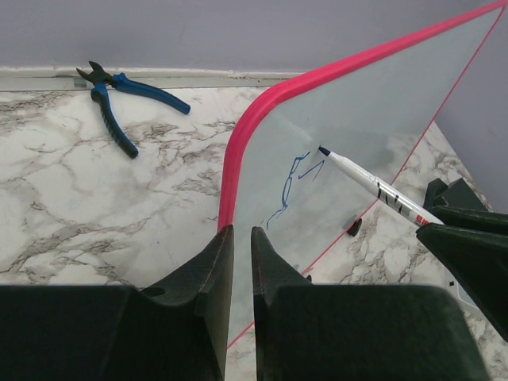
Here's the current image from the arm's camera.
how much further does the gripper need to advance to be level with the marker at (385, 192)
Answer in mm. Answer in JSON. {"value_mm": 32}
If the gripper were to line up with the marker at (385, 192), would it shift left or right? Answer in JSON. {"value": "right"}
